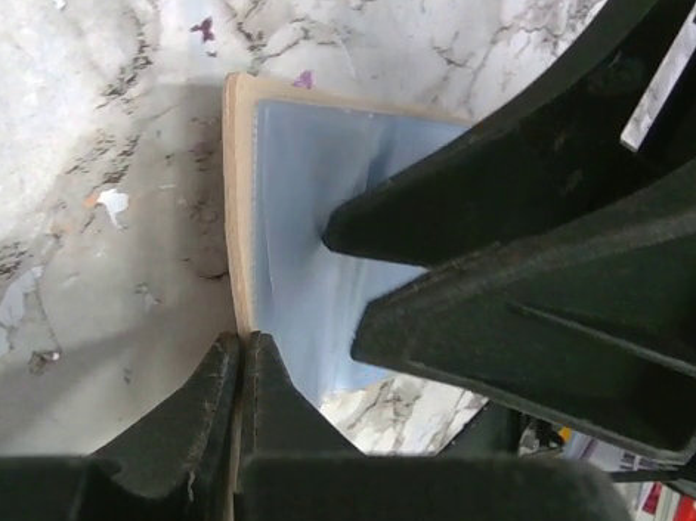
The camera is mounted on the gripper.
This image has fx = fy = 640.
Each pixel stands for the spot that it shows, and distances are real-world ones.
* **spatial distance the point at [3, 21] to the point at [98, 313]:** 6.4 centimetres
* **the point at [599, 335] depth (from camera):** 14.6 centimetres
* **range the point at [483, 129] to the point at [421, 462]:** 16.3 centimetres
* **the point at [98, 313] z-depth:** 14.2 centimetres
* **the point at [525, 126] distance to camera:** 18.4 centimetres
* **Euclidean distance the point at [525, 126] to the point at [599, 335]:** 6.6 centimetres
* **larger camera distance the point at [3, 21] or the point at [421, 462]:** The point at [3, 21]
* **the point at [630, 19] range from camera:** 18.0 centimetres
